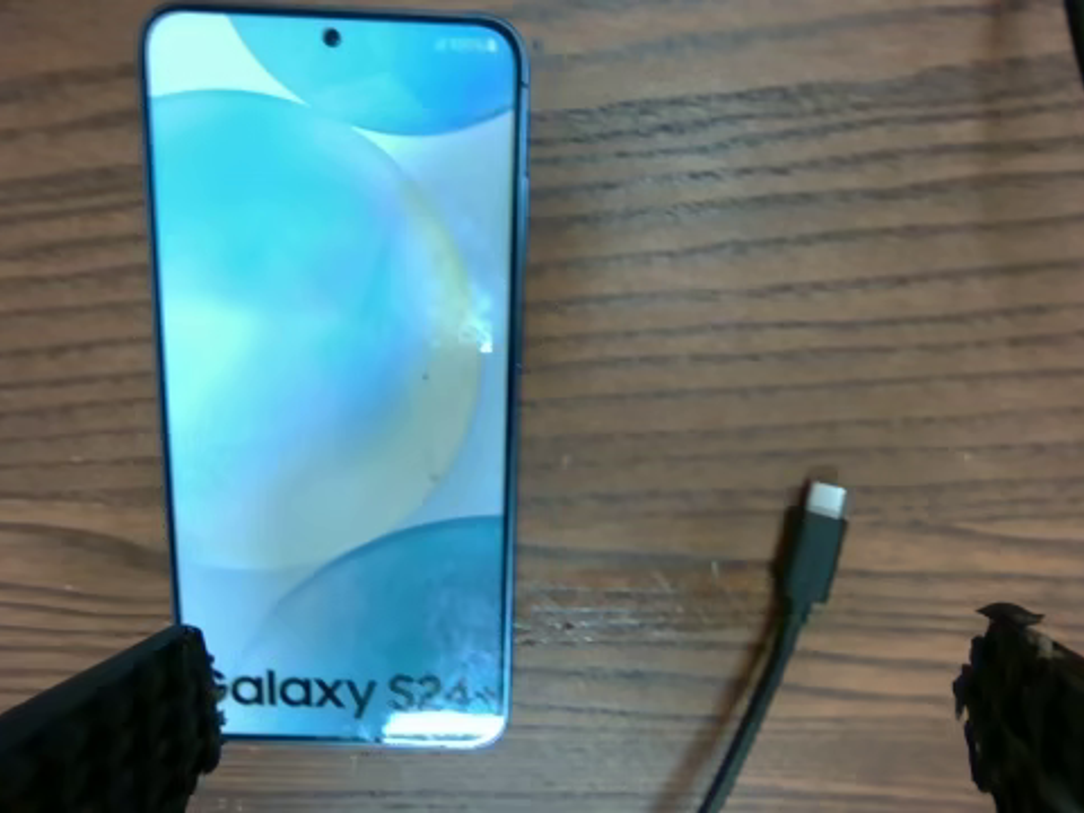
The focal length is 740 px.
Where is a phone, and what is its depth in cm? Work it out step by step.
Position in the image: (337, 116)
Endpoints: (162, 373), (516, 380)
Size in the image = sqrt((516 - 162)**2 + (380 - 373)**2) = 354 px
Real size ~ 7.3 cm
Depth = focal length * real size / size in the image = 740 * 7.3 / 354 = 15.3 cm
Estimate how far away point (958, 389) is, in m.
0.167
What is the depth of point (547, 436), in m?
0.166
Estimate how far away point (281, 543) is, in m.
0.160
